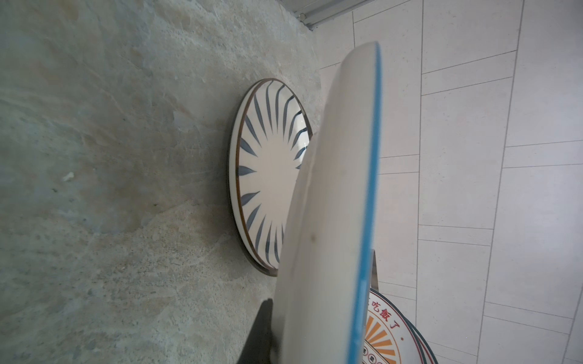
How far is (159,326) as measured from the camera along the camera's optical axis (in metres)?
0.148

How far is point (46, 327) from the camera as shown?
10.0 cm

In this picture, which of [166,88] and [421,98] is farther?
[421,98]

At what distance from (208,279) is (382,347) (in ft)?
0.916

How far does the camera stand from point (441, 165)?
437 mm

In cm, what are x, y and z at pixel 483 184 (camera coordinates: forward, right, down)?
(41.4, 41.1, -1.8)

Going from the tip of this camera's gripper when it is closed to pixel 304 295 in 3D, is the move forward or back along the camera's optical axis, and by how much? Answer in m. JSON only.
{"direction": "back", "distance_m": 0.041}

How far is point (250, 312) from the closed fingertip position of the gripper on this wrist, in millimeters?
167

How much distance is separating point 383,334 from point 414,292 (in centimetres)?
31.9

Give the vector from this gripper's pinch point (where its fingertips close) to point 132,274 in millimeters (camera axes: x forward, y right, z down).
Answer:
(39, -96, -2)

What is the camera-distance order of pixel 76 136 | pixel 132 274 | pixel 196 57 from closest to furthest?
pixel 76 136
pixel 132 274
pixel 196 57

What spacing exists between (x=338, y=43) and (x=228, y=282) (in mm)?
504

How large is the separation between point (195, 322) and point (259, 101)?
0.198 meters

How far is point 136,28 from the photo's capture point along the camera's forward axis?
0.447 feet

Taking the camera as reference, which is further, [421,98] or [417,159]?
[417,159]

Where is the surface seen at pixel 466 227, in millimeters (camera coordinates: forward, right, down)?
(450, 410, 70)

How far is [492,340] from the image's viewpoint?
1.613 feet

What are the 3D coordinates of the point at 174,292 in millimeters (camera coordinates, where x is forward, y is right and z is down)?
(158, -83, 71)

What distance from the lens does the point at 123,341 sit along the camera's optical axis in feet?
0.421

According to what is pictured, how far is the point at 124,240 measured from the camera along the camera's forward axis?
129 mm

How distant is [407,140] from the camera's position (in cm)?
45.2

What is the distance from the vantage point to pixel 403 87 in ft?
1.399

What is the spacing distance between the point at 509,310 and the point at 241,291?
62.0 centimetres

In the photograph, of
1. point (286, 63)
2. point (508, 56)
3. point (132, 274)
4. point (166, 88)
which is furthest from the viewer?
point (508, 56)

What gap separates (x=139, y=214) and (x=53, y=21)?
10.2 centimetres

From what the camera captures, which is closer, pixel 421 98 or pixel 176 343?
pixel 176 343

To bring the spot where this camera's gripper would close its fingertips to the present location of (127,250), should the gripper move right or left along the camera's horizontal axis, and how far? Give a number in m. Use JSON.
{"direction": "left", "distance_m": 0.098}
